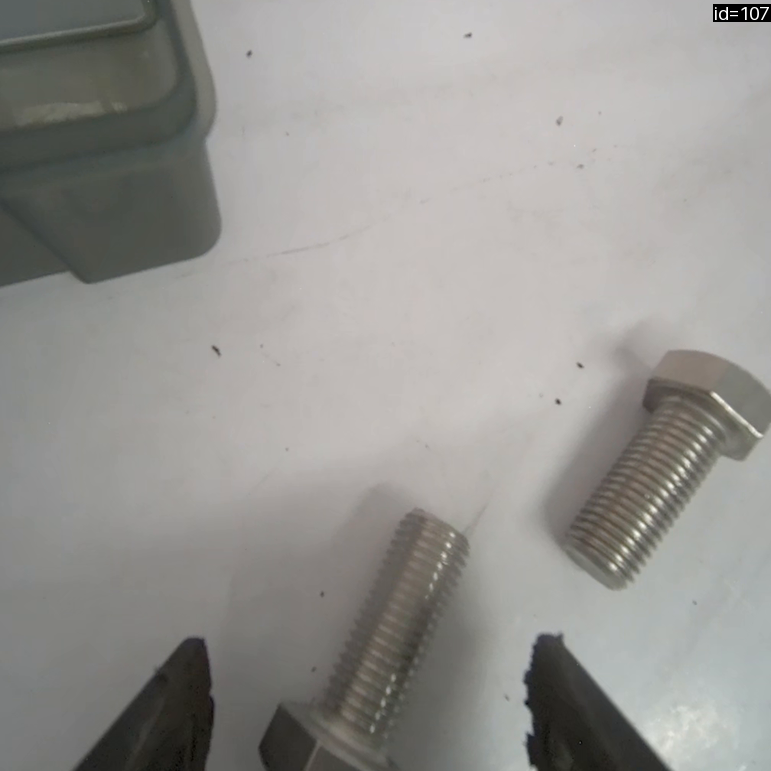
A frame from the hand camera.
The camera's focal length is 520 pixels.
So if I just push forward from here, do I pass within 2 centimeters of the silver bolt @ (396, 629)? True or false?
True
